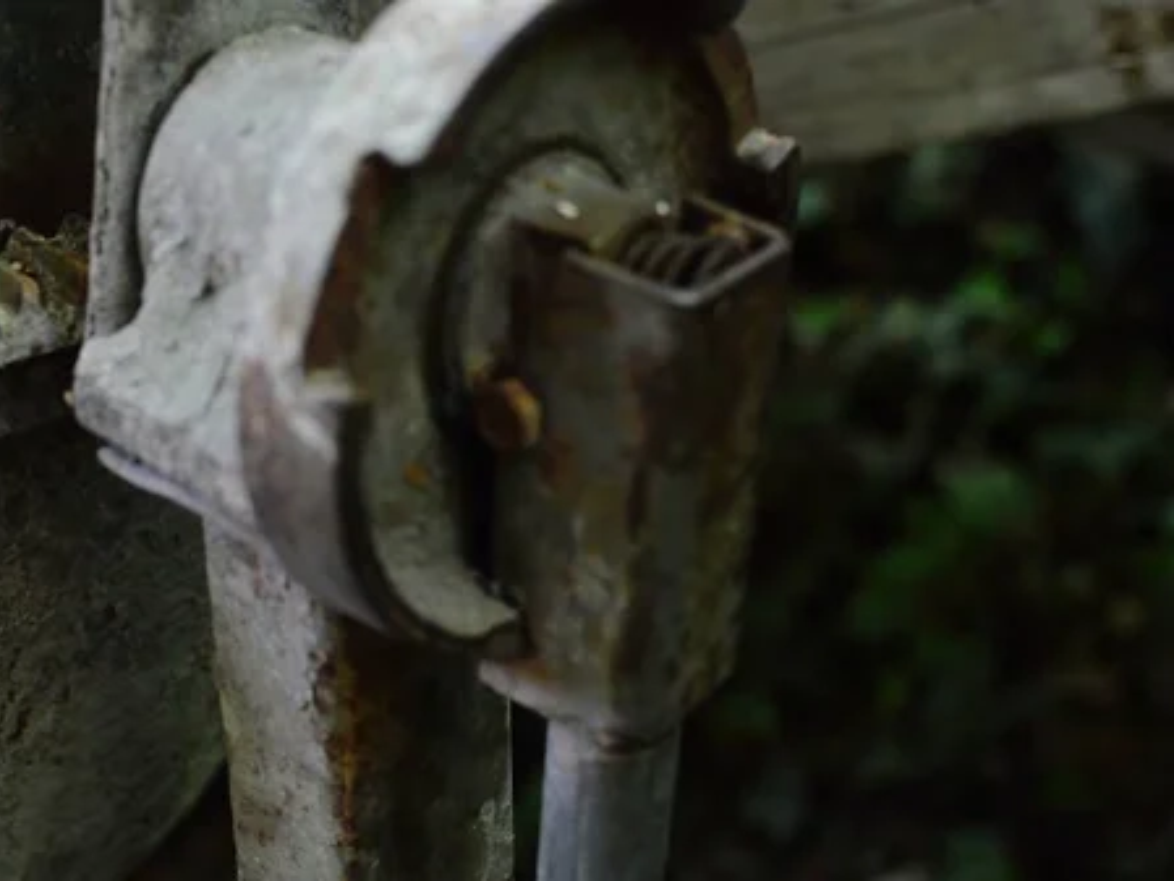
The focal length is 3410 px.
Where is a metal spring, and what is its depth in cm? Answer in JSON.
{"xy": [681, 254], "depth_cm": 81.5}
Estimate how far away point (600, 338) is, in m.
0.81
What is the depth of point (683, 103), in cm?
88.5
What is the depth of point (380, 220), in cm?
81.2
